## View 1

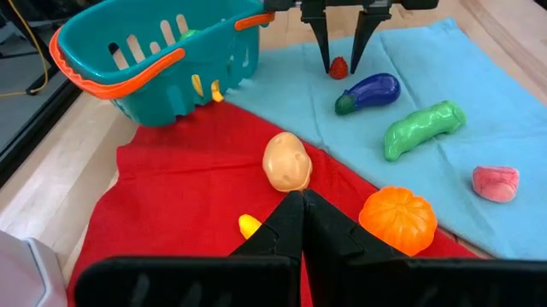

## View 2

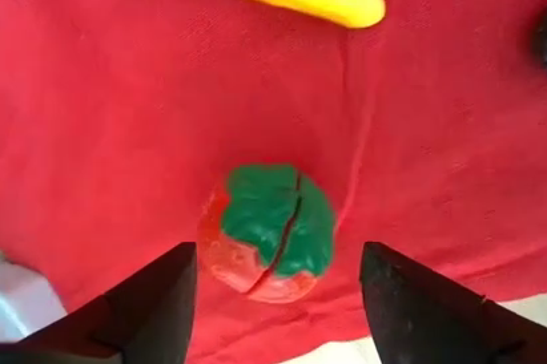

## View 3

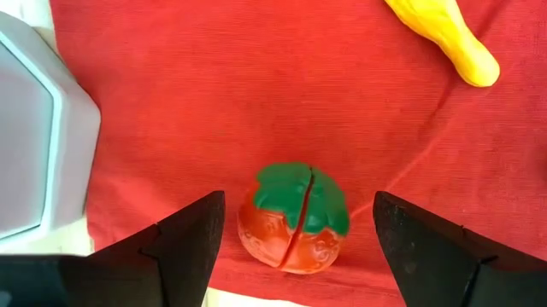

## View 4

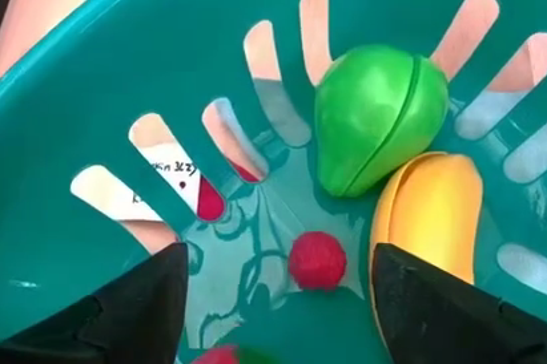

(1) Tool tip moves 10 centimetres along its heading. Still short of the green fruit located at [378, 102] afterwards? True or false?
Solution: False
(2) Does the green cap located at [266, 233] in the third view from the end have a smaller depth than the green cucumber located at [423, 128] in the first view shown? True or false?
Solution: True
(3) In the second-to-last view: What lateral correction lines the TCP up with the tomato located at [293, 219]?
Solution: 0.4 centimetres left
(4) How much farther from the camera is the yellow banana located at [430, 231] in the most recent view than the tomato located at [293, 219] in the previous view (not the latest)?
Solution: 6.1 centimetres
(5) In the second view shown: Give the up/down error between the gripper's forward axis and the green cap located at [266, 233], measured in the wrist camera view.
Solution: 0.4 centimetres up
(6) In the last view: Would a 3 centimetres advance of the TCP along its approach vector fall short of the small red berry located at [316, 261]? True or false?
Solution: True
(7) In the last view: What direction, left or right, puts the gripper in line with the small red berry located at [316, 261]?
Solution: Right
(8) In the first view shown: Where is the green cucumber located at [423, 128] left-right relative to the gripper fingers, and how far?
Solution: 12.4 centimetres right
